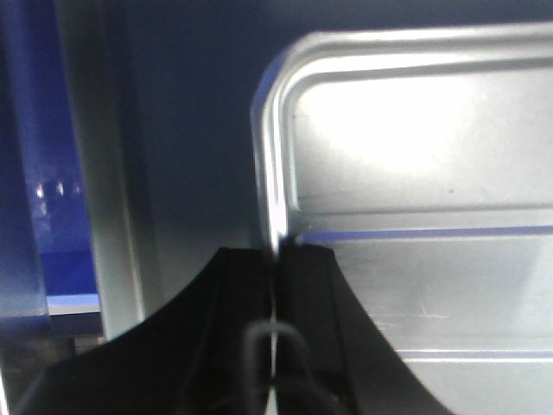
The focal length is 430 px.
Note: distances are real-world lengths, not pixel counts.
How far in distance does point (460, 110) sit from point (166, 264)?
0.100 meters

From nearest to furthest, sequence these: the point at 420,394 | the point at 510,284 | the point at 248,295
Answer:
the point at 420,394 → the point at 248,295 → the point at 510,284

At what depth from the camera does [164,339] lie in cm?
7.2

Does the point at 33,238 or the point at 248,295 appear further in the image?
the point at 33,238

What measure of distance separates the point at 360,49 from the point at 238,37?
3.5 centimetres

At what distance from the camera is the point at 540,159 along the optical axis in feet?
0.382

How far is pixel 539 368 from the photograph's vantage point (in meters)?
0.143

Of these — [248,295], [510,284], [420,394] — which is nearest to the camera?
[420,394]

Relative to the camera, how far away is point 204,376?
6.8 centimetres

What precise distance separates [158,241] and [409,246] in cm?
7.8

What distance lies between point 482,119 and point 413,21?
32 mm

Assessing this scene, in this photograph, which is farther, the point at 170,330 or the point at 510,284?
the point at 510,284

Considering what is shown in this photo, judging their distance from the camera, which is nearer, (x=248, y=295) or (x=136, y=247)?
(x=248, y=295)

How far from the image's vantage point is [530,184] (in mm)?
118

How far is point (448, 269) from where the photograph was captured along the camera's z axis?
5.11 inches

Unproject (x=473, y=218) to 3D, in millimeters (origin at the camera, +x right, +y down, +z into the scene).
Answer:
(59, 8, 123)

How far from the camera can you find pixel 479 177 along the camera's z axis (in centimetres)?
11.8

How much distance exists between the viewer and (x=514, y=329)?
0.137 metres

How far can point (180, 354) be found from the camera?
0.222ft

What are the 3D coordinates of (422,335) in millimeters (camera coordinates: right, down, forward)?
(50, 47, 138)

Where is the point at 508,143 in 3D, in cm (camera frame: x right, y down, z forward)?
(6.5, -1.2, 11.5)

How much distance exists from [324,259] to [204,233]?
0.154ft

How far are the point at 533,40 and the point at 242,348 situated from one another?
10.2 centimetres
